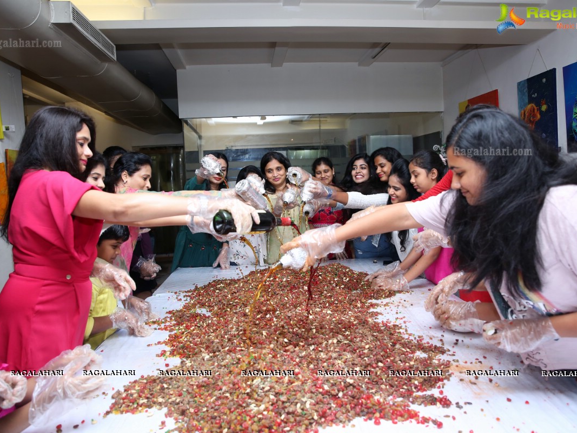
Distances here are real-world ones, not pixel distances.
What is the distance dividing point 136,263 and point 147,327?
1194mm

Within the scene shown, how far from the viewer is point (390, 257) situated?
9.70 feet

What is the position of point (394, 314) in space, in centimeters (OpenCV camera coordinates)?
(50, 46, 183)

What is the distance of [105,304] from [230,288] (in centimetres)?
73

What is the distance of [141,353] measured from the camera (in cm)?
154

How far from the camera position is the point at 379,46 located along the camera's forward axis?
168 inches

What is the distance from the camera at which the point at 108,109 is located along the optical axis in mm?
4662

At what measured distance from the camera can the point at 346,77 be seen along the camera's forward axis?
500 cm

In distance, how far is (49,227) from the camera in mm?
1242

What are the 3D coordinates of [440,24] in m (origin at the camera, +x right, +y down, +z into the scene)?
(1.25, -1.57, 3.19)

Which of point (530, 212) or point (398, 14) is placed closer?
point (530, 212)

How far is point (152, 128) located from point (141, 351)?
5.34m

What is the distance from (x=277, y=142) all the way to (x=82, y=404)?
4.16 meters

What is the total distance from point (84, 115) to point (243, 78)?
145 inches

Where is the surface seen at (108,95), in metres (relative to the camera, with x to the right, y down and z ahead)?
(-1.80, -1.22, 4.03)

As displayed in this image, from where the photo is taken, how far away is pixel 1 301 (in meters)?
1.30

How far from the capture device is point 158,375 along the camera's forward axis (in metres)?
1.34

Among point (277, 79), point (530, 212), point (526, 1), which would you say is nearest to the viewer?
point (530, 212)

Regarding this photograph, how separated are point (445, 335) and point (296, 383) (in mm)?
721

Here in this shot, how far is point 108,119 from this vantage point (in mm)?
6846

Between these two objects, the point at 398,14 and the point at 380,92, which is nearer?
the point at 398,14

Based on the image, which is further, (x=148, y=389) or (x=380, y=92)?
(x=380, y=92)

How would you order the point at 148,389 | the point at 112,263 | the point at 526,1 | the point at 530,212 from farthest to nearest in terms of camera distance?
1. the point at 526,1
2. the point at 112,263
3. the point at 148,389
4. the point at 530,212
